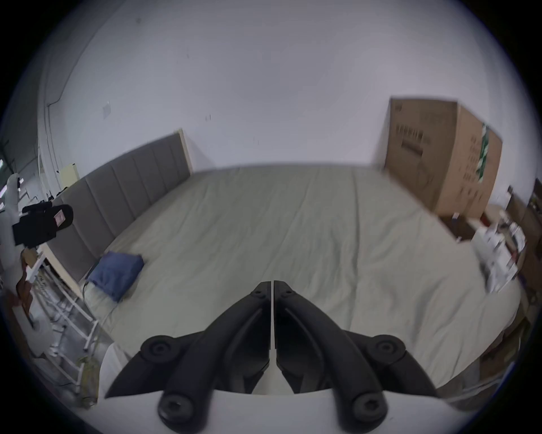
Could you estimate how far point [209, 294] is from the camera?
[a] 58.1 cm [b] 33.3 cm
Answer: b
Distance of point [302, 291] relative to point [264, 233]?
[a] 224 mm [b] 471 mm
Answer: a
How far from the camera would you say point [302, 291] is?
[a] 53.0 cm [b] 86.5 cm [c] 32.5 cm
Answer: c
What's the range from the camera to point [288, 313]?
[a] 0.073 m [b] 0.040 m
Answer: a
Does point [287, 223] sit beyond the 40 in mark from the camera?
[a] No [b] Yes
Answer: a
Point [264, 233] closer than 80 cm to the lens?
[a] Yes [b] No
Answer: a
